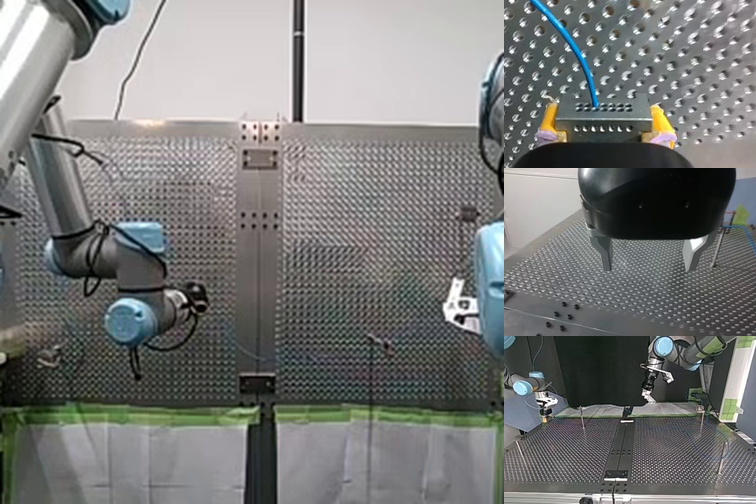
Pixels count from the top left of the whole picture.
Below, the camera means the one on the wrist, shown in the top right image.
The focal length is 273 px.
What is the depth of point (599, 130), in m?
0.114
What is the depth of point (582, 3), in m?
0.212
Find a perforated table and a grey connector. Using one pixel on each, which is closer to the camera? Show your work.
Perforated table: at (702, 47), depth ≈ 22.1 cm
Grey connector: at (602, 113), depth ≈ 11.5 cm
Comparison: 11.5 < 22.1
Answer: grey connector
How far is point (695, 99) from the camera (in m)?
0.246
